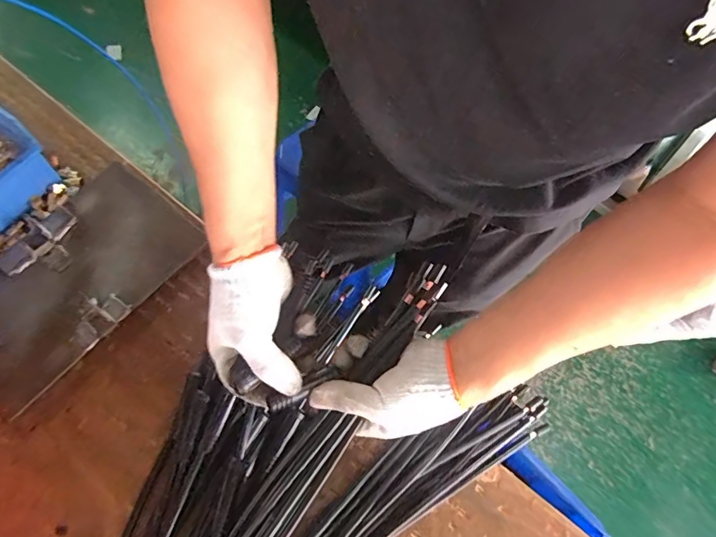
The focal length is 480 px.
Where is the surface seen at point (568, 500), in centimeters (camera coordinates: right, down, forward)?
(49.8, 55.0, 113.9)

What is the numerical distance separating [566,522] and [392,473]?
20.8cm

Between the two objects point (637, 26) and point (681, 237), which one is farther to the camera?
point (681, 237)

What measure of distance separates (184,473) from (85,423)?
0.151 metres

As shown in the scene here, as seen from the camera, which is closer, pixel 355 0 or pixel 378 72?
pixel 355 0

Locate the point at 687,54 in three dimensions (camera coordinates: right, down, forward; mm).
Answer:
(155, -100, 226)

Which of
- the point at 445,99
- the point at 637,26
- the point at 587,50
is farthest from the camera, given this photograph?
the point at 445,99

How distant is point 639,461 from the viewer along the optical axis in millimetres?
1295

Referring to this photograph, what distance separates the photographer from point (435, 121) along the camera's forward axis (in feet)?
1.182

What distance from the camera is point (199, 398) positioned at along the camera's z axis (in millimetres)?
508

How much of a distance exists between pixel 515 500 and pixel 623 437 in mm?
1011

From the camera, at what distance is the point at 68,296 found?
578 mm

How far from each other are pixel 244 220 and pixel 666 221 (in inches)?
12.68

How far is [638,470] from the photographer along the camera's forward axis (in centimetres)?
128.0

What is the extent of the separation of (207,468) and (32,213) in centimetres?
40.9

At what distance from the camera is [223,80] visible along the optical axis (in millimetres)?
378

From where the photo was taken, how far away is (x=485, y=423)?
546mm

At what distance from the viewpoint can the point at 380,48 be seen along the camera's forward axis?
323 millimetres

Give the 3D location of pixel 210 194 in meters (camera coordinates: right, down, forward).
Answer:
(-0.126, -0.063, 0.406)

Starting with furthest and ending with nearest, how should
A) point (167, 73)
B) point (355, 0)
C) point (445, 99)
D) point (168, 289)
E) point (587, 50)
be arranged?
1. point (168, 289)
2. point (167, 73)
3. point (445, 99)
4. point (355, 0)
5. point (587, 50)

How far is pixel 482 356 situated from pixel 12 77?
30.74 inches

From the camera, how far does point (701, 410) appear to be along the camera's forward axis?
137.8 centimetres

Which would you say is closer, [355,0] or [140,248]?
[355,0]
